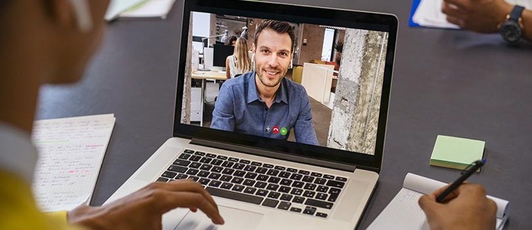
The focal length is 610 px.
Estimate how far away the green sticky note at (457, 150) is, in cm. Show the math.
Edges: (432, 149), (482, 157)
Actual size ≈ 9.7 cm
Apparent size = √((482 - 432)² + (157 - 149)²) = 51 px
Distance from the camera = focal length × actual size / apparent size = 610 × 9.7 / 51 = 116.0 cm
